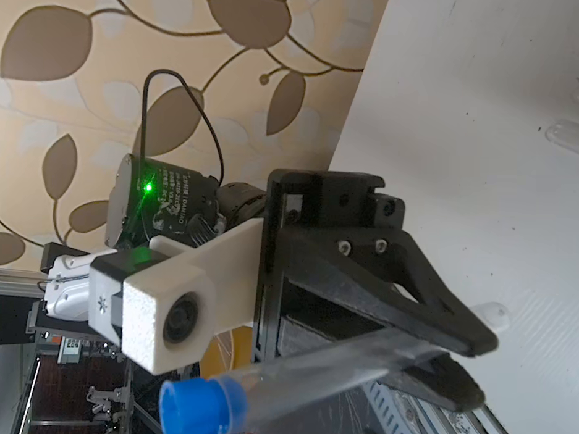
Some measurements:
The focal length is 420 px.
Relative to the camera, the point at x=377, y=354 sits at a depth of 6.0 in.
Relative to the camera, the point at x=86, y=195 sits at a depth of 27.5 in.
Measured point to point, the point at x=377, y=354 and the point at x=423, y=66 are 17.8 in apart.
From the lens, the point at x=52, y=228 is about 27.9 in away.
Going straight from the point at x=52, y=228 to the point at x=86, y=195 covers 3.7 in.
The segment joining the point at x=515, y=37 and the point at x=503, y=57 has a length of 0.7 in.
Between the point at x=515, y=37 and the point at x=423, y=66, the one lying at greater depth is the point at x=423, y=66.
